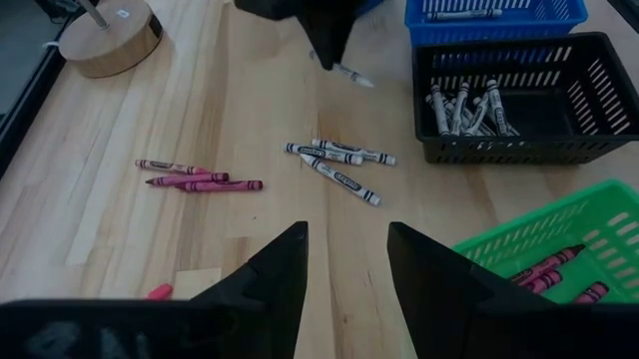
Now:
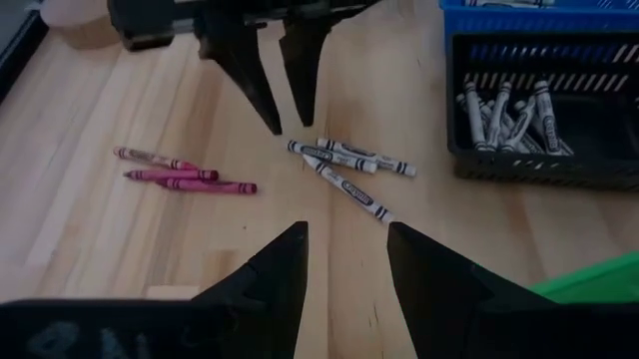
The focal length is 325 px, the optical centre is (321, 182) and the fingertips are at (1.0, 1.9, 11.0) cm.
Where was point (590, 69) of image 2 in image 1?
[529, 68]
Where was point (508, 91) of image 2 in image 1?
[466, 90]
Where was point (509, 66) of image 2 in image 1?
[466, 69]
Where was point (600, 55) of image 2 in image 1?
[535, 57]
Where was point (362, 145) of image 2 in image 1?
[349, 142]
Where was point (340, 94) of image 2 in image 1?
[328, 102]
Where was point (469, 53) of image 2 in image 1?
[432, 61]
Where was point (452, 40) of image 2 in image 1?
[417, 51]
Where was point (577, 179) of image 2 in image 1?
[526, 156]
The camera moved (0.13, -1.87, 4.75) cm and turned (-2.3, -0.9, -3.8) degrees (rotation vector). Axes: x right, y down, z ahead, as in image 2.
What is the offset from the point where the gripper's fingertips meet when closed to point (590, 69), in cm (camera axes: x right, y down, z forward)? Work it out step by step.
In image 1: (529, 68)
Lens distortion: small
Corrected for the turn = (529, 68) rotated by (2.3, 0.9, 3.8) degrees = (547, 67)
Shift in x = 547 - 590 = -43 px
Pixels from centre = 547 - 321 = 226 px
Depth = (focal length * move right - pixels from centre * move ahead) / shift = (325 * 0.13 - 226 * 4.75) / (-43) = (42.25 - 1073.5) / (-43) = -1031.25 / (-43) = 24.0 cm
Right of the camera ≈ 20.2 cm
Down from the camera ≈ -8.5 cm
From the fingertips = (right, down, depth) - fingertips = (20.2, -8.5, 24.0) - (1.0, 1.9, 11.0) = (19.2, -10.4, 13.0) cm
Between the fingers? no
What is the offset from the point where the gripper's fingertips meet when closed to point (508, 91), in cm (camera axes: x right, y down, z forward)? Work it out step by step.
In image 1: (466, 90)
Lens distortion: small
Corrected for the turn = (466, 90) rotated by (2.3, 0.9, 3.8) degrees = (480, 85)
Shift in x = 480 - 508 = -28 px
Pixels from centre = 480 - 321 = 159 px
Depth = (focal length * move right - pixels from centre * move ahead) / shift = (325 * 0.13 - 159 * 4.75) / (-28) = (42.25 - 755.25) / (-28) = -713 / (-28) = 25.5 cm
Right of the camera = (x - centre x) * depth / focal length = (508 - 321) * 25.5 / 325 = 14.7 cm
Down from the camera = (y - centre y) * depth / focal length = (91 - 182) * 25.5 / 325 = -7.1 cm
From the fingertips = (right, down, depth) - fingertips = (14.7, -7.1, 25.5) - (1.0, 1.9, 11.0) = (13.7, -9.0, 14.5) cm
Between the fingers? no
